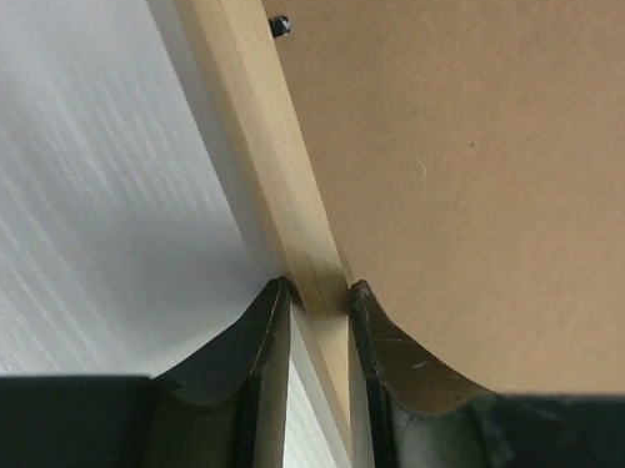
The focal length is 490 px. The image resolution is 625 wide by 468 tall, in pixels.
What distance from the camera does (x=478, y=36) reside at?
0.146 metres

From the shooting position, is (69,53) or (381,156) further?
(381,156)

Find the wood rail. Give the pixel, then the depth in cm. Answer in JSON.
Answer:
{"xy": [250, 119], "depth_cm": 11.7}

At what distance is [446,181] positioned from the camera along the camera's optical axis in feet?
0.519

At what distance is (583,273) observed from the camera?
213 millimetres

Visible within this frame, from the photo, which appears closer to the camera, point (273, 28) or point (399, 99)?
point (273, 28)

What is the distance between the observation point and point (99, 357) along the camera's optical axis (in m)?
0.127

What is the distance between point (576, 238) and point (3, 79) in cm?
20.4

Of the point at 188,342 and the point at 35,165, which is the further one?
the point at 188,342

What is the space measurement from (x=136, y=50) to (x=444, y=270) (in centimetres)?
11.9

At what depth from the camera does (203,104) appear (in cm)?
11.7

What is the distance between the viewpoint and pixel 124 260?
0.399 feet

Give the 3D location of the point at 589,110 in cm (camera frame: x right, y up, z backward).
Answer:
(10.3, 4.6, -17.9)

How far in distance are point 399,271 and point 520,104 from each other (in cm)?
6.9

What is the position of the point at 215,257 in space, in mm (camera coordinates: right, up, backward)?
(-26, -6, -133)

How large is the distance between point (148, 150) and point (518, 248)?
0.138 meters

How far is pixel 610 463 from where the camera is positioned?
1.18 inches

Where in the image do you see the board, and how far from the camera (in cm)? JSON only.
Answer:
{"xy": [494, 156], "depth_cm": 16.4}

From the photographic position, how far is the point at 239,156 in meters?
0.123
